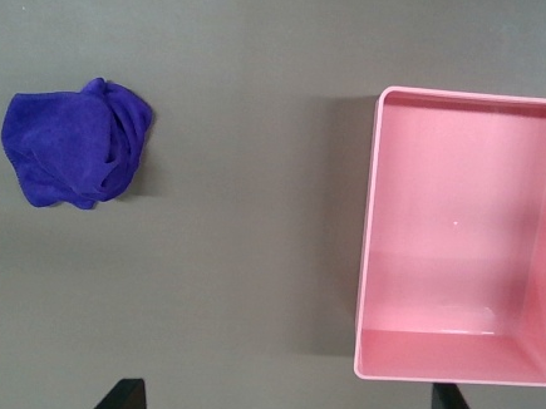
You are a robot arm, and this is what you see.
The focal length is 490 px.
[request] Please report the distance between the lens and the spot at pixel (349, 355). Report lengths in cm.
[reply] 64cm
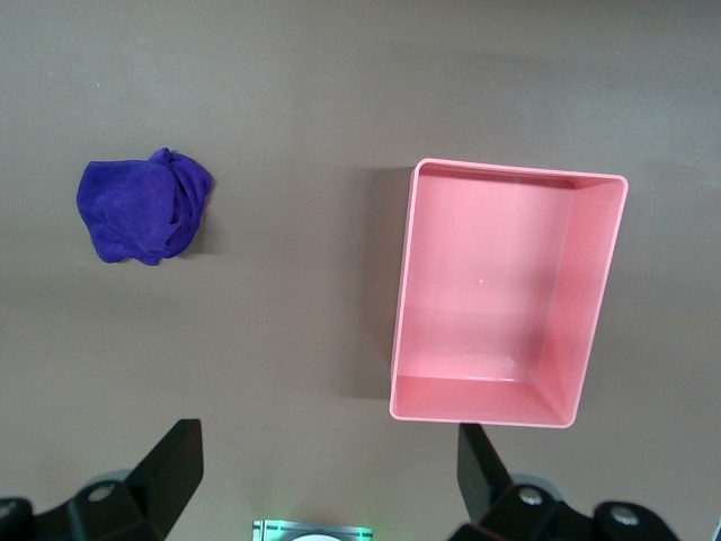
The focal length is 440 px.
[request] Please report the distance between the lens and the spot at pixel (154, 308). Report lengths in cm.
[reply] 61cm
